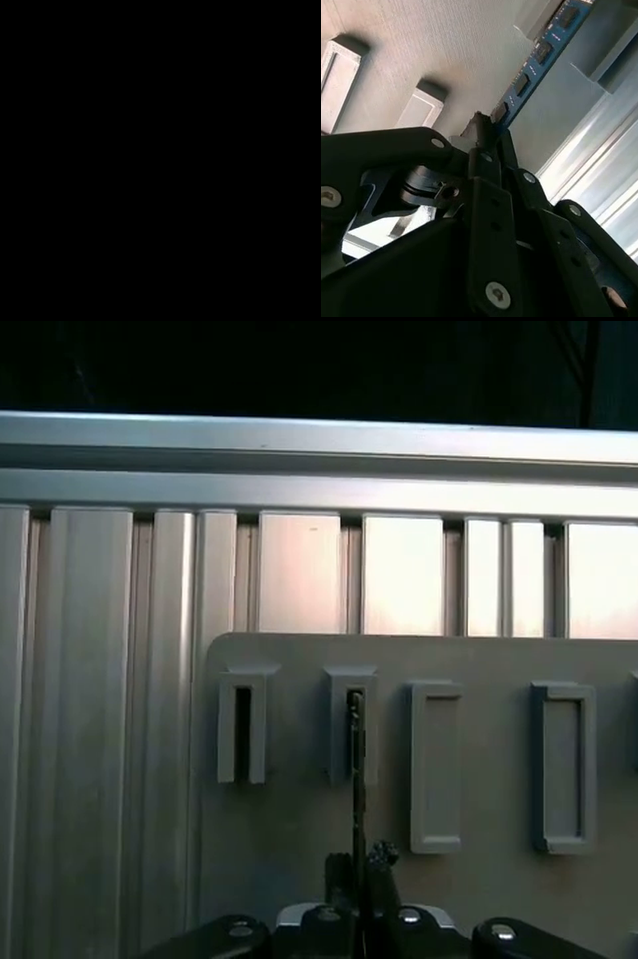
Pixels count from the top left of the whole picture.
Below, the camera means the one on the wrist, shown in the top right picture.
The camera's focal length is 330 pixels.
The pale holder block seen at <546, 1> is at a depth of 14 cm.
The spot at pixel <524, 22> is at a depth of 16 cm.
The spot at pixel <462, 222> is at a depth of 9 cm.
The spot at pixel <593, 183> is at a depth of 22 cm.
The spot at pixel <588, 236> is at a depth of 11 cm.
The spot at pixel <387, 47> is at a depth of 17 cm.
